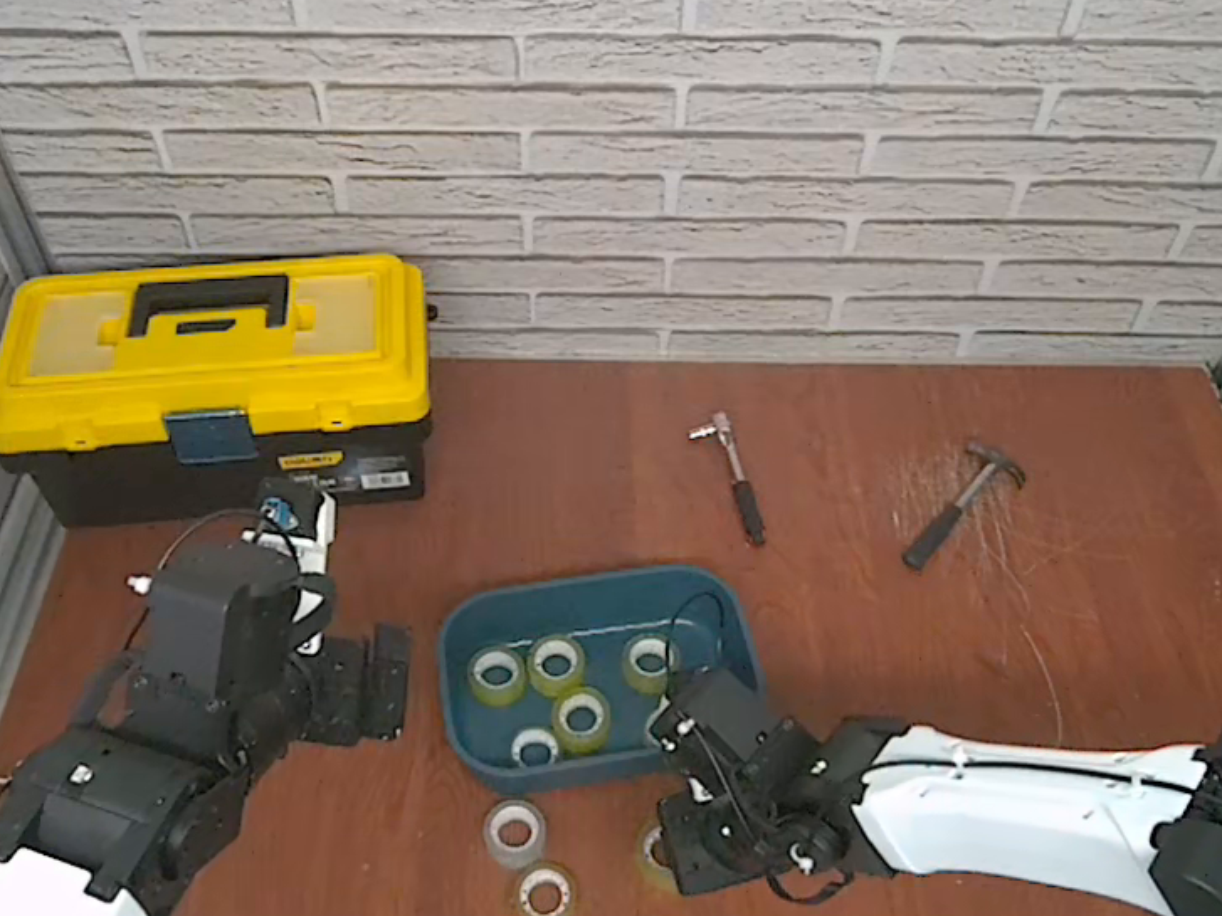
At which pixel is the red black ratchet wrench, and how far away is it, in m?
(753, 525), 1.100 m
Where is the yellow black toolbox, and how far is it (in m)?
(120, 392), 0.990 m
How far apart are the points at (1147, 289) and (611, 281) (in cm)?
53.0
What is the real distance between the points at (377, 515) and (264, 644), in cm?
54.5
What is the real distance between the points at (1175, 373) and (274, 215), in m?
0.904
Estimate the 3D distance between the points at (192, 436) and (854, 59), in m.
0.632
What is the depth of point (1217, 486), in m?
1.145
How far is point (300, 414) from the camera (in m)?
0.992
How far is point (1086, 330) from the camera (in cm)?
124.2
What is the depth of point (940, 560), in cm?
108.1
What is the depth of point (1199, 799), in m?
0.510
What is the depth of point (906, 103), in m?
1.047
